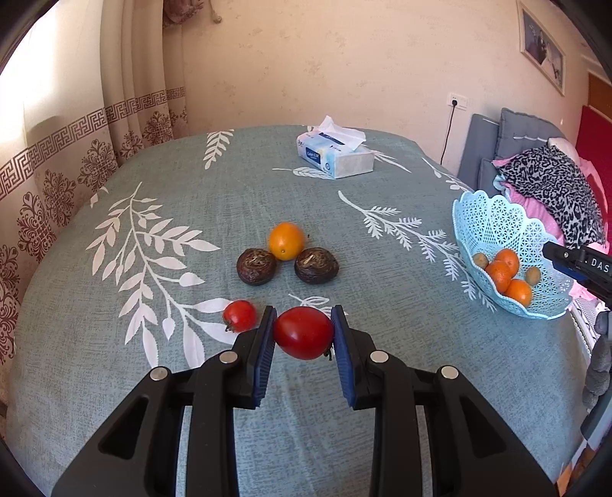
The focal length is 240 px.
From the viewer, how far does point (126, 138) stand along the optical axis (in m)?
0.439

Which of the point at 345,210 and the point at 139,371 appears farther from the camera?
the point at 345,210

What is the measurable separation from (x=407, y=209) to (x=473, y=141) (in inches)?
56.17

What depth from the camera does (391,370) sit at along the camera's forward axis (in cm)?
6.6

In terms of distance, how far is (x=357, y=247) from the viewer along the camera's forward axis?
0.864ft

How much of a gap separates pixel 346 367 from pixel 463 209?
297mm

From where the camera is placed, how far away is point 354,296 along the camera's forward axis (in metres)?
0.216

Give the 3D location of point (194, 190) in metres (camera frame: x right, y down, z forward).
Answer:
(-0.172, -0.099, 0.337)

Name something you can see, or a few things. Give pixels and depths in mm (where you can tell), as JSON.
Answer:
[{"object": "tissue box", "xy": [334, 152], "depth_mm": 350}, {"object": "table", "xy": [121, 392]}, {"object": "large red tomato", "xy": [303, 332], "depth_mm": 97}, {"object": "basket", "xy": [493, 218], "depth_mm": 272}, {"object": "smaller tomato", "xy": [239, 315], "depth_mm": 175}]

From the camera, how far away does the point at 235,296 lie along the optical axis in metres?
0.210

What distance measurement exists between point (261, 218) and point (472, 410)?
0.286 m

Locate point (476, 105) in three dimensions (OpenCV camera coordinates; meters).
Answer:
(1.148, -0.977, 1.016)

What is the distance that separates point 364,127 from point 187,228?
1150mm

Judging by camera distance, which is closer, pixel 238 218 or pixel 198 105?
pixel 238 218

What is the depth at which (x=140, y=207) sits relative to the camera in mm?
302

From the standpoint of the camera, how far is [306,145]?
400 millimetres

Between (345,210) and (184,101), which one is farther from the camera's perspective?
(184,101)

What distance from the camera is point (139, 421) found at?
0.141ft
